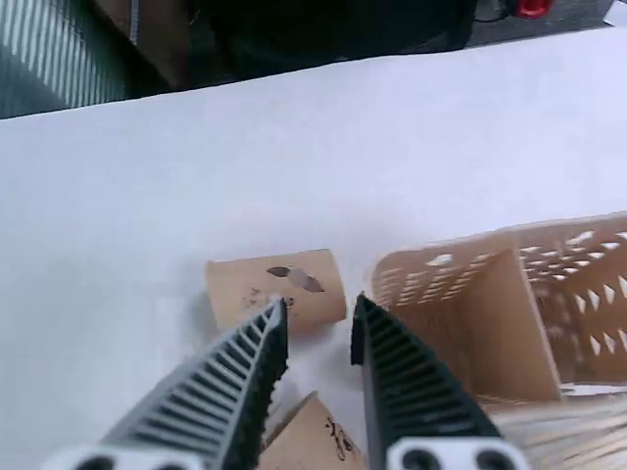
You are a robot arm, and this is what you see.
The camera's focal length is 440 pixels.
Question: What is the depth value of the paper cup at [275, 288]? Round it. Reply in plain English.
Answer: 29 cm from the camera.

Question: Tell me how far into the scene the basket at [470, 305] sits, measured from the camera. Round it. Reply in plain English.
Answer: Roughly 30 cm from the viewpoint.

Question: Does the camera see the table at [392, 147] at a greater distance than the surface at [498, 341]?
Answer: yes

Question: From the camera, how far is the surface at [289, 400]? Round it. Reply in plain English.
Answer: Its depth is about 32 cm.

Question: For the surface at [44, 257] and the surface at [441, 450], whose distance to the camera is larger? Reply in plain English.
Answer: The surface at [44, 257] lies farther out.

